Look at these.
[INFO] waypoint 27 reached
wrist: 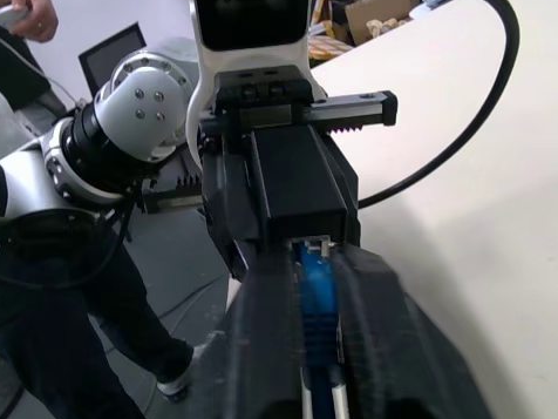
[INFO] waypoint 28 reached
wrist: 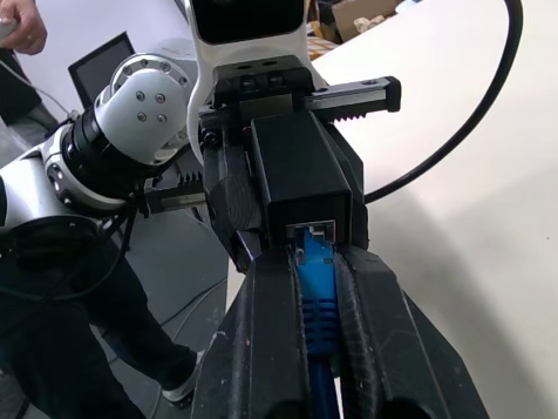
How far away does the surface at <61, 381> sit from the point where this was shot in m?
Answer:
0.790 m
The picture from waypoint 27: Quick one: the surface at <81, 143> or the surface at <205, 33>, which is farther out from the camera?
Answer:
the surface at <81, 143>
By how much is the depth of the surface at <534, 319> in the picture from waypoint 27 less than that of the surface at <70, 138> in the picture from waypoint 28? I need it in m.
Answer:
0.064 m
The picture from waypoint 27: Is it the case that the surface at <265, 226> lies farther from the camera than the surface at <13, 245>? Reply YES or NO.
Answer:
NO
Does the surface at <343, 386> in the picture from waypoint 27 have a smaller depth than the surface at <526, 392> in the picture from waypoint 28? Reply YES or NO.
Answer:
YES
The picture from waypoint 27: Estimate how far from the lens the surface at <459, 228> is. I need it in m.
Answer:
0.289 m
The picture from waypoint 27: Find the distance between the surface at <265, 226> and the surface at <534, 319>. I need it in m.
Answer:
0.173 m
